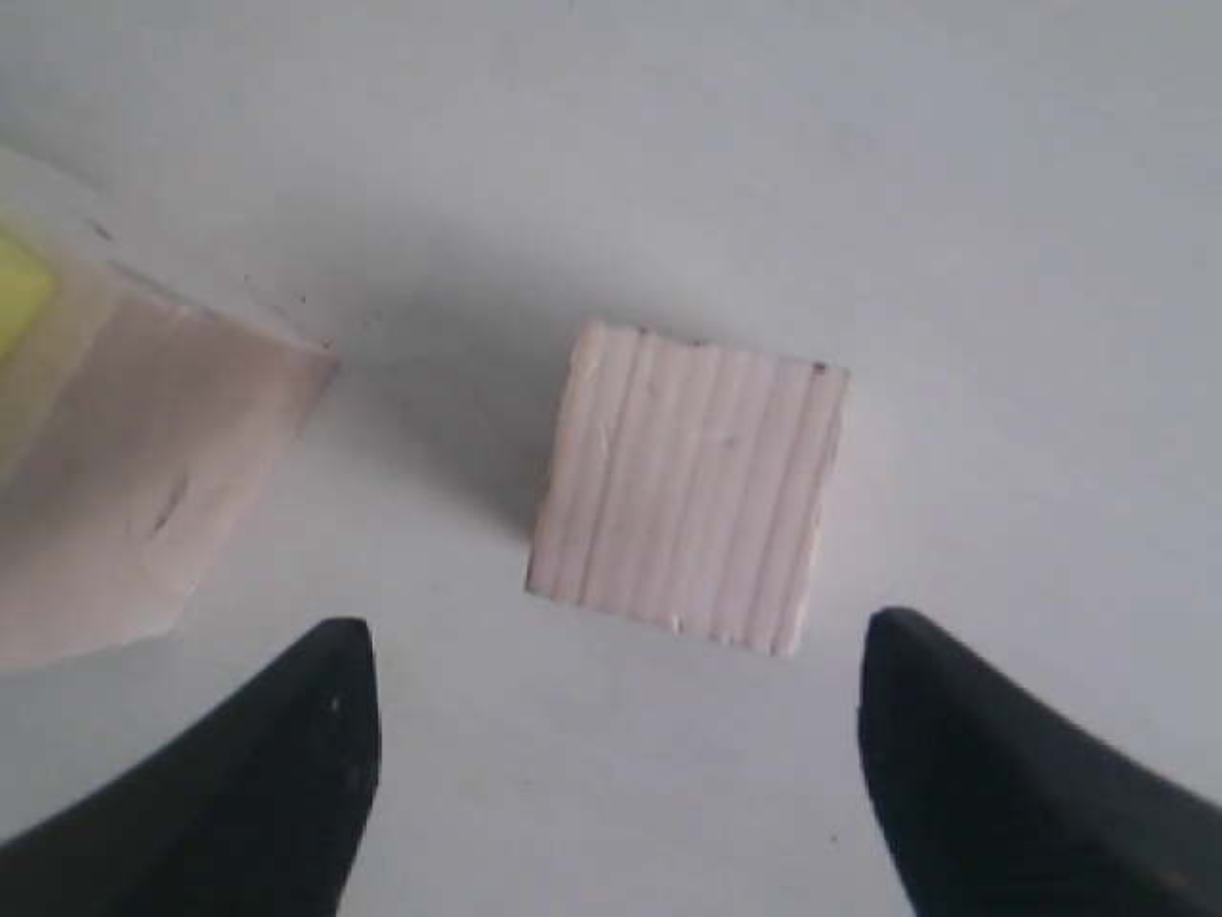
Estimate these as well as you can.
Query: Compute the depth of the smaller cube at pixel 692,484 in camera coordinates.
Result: 161 millimetres
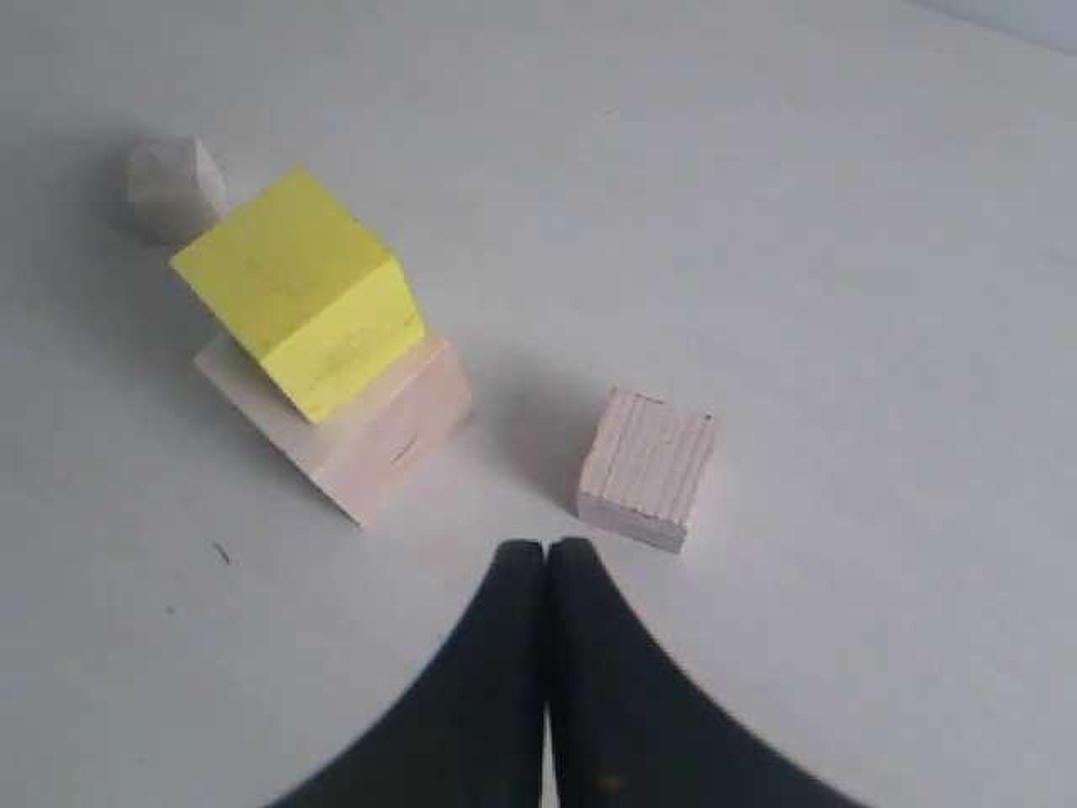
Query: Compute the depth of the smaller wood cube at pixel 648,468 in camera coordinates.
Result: 346 millimetres
